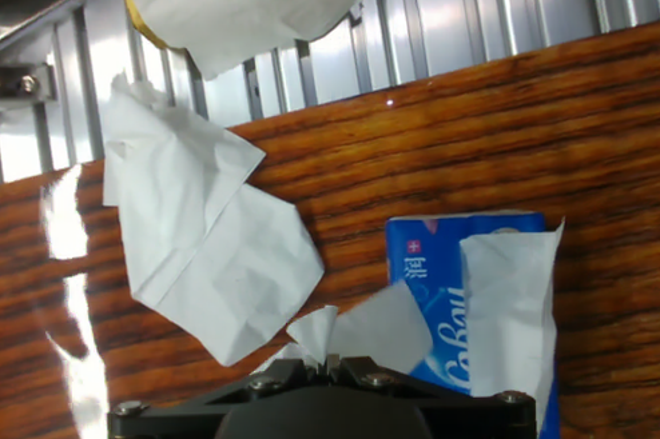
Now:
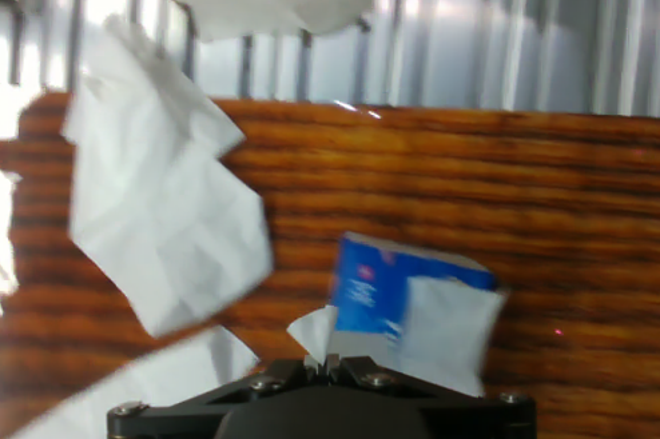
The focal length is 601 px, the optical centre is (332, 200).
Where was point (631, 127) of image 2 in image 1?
[645, 35]
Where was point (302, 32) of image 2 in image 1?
[296, 42]
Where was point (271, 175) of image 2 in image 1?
[302, 184]
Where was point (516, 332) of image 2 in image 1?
[586, 271]
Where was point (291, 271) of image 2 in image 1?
[345, 271]
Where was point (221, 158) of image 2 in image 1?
[249, 180]
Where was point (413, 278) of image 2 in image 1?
[464, 240]
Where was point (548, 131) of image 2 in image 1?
[560, 63]
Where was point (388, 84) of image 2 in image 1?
[391, 66]
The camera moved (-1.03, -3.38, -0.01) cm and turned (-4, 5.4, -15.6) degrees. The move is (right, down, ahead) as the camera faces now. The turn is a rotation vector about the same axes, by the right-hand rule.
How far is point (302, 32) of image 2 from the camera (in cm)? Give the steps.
Same point in image 1: (296, 42)
Lens distortion: small
With the camera's turn undone = (296, 42) rotated by (4, -5.4, 15.6) degrees = (289, -16)
Shift in y = -16 − 32 = -48 px
Pixels from centre = -16 − 200 = -216 px
Depth = (focal length × move down − pixels from centre × move ahead) / shift = (601 × (-3.38) − (-216) × (-0.01)) / (-48) = (-2031.38 − 2.16) / (-48) = -2033.54 / (-48) = 42.4 cm
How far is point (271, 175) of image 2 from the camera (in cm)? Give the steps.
Same point in image 1: (302, 184)
Lens distortion: small
With the camera's turn undone = (302, 184) rotated by (4, -5.4, 15.6) degrees = (256, 127)
Shift in y = 127 − 175 = -48 px
Pixels from centre = 127 − 200 = -73 px
Depth = (focal length × move down − pixels from centre × move ahead) / shift = (601 × (-3.38) − (-73) × (-0.01)) / (-48) = (-2031.38 − 0.73) / (-48) = -2032.11 / (-48) = 42.3 cm
